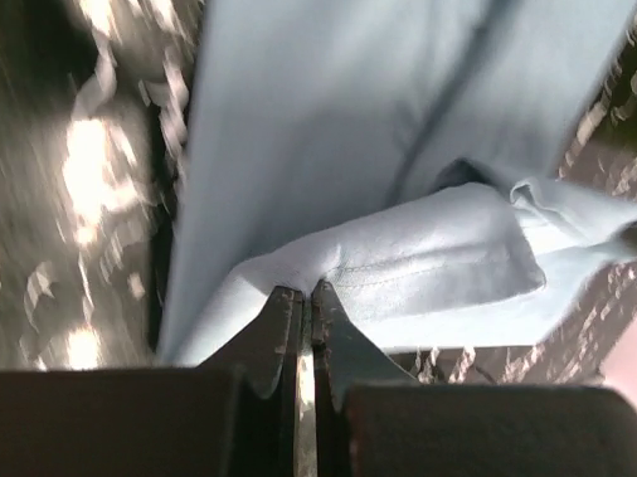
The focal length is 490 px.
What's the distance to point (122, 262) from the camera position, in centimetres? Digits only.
20.8
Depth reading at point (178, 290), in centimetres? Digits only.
23.1
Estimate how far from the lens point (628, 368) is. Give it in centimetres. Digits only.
75.8
